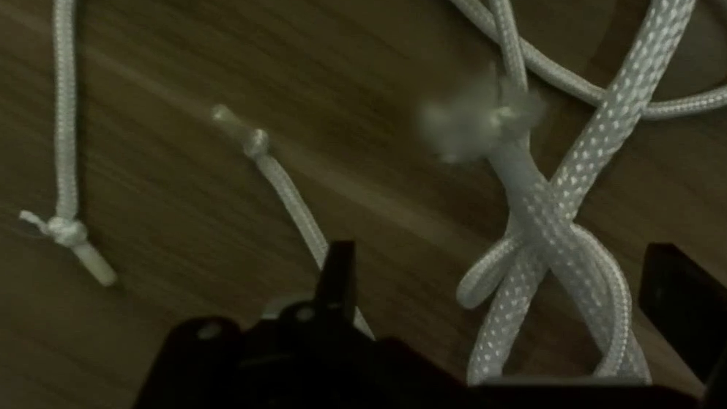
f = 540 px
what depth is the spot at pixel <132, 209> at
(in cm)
21.2 centimetres
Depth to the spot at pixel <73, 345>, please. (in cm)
23.3 centimetres
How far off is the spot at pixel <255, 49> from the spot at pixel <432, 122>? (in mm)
68 millimetres
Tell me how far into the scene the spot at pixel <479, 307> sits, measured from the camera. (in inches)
8.5 inches
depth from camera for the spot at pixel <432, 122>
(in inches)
7.6 inches
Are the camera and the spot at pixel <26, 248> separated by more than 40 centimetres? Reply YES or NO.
NO
